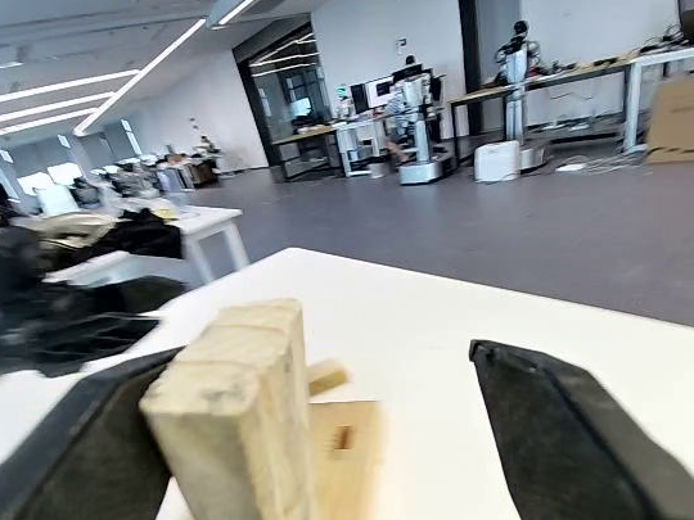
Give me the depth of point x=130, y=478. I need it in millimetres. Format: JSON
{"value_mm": 65}
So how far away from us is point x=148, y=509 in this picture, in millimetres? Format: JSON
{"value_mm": 68}
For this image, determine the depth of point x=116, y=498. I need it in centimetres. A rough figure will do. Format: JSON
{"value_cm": 6}
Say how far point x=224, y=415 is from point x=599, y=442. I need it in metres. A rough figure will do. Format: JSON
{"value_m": 0.06}
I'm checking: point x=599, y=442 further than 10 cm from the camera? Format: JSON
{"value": false}
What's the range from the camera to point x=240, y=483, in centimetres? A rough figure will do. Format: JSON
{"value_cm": 7}
